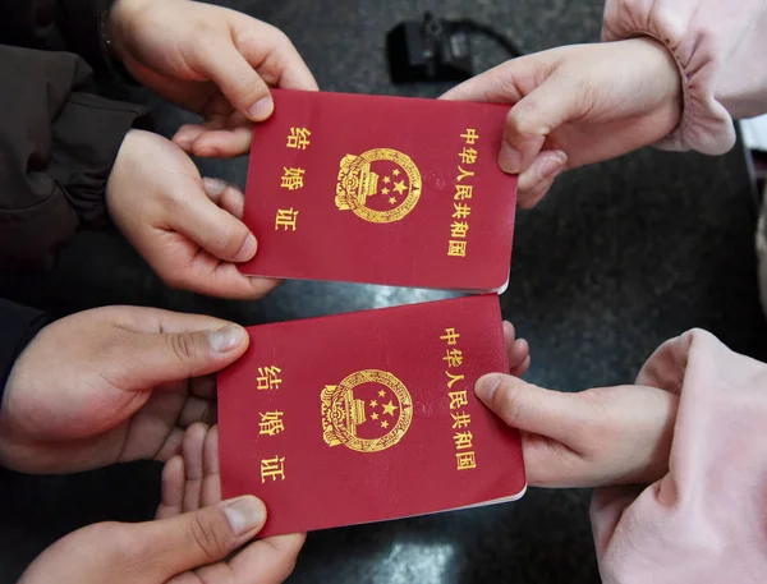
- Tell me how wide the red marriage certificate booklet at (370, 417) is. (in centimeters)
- 8.7 centimeters
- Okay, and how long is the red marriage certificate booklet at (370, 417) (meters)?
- 0.125 meters
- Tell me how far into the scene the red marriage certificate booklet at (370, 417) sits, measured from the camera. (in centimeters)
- 42.5 centimeters
